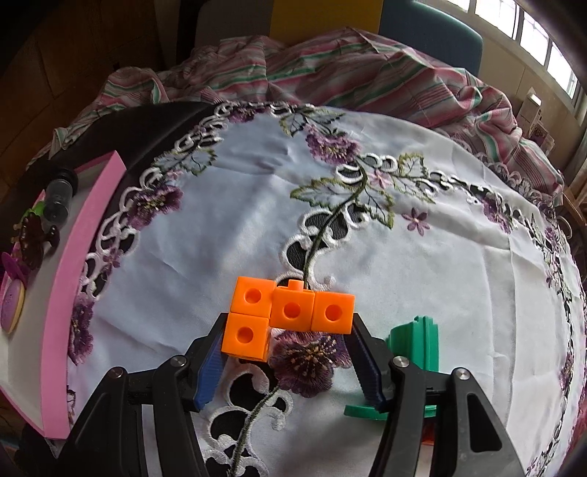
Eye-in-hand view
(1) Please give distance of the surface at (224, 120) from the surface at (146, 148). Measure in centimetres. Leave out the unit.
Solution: 12.1
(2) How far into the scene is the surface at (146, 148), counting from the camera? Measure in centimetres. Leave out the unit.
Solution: 24.8
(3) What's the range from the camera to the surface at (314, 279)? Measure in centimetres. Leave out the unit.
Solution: 15.7
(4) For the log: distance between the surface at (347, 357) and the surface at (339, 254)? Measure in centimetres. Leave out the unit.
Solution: 7.6
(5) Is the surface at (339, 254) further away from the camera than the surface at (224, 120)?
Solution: no
